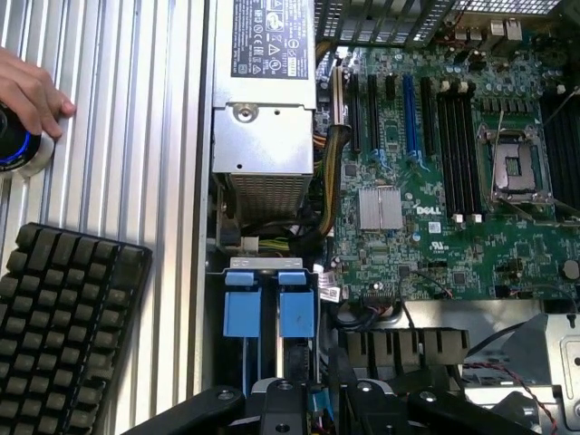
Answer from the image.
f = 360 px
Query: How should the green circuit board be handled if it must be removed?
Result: Hold it by its edges, with power disconnected.
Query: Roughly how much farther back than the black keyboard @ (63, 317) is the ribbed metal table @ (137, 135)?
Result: 8 centimetres
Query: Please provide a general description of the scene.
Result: An open computer chassis with a green circuit board, a metal power supply and bundled cables lies beside a ribbed metal surface. A dark keyboard rests on that surface, and a person's hand holds a round black object with a blue ring near the left edge. Parts of a black gripper are visible at the bottom.
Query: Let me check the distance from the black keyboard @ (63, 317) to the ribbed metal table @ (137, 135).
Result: 20 centimetres
